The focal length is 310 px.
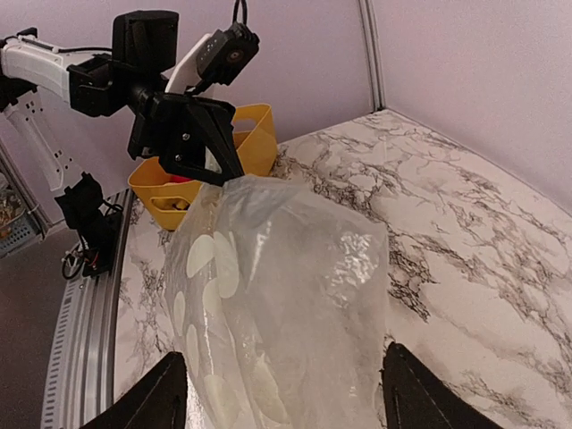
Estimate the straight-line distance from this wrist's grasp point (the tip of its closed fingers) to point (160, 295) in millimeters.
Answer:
384

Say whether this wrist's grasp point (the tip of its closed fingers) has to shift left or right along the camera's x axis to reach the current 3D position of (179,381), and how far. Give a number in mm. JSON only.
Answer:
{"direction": "left", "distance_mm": 34}

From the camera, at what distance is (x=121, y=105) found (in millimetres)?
317

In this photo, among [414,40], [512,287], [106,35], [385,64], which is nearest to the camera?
[512,287]

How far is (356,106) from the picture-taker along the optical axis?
2.728 feet

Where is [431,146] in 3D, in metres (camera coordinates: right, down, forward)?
(0.317, -0.137, 0.577)

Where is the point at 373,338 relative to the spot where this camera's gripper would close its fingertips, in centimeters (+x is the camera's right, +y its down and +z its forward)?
(9.8, 8.1, 20.3)

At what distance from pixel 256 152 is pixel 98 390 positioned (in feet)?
1.506

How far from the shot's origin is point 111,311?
1.372ft

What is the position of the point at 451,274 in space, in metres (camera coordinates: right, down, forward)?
(0.214, 0.078, 0.336)

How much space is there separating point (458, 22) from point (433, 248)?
43.4 centimetres

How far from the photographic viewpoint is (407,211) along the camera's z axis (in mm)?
446

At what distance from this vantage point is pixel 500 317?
0.269 meters

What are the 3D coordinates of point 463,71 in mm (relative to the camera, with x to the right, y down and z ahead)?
(366, -277, 491)

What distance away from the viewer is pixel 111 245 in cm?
54.7

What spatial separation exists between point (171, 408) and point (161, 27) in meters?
0.307

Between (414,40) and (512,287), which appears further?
(414,40)

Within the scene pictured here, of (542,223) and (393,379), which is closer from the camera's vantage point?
(393,379)

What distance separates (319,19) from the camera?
26.32 inches

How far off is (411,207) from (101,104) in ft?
1.486

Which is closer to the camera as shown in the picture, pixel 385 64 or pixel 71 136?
pixel 71 136

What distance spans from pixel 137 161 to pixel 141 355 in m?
0.525

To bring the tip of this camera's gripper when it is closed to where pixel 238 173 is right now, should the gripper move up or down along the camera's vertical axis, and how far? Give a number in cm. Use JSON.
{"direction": "up", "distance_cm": 8.2}

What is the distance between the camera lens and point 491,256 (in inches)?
13.24

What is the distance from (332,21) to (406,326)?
72.3 centimetres

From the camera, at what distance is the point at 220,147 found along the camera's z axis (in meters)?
0.242

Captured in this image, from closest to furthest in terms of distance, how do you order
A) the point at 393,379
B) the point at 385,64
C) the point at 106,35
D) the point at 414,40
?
the point at 393,379 < the point at 106,35 < the point at 414,40 < the point at 385,64
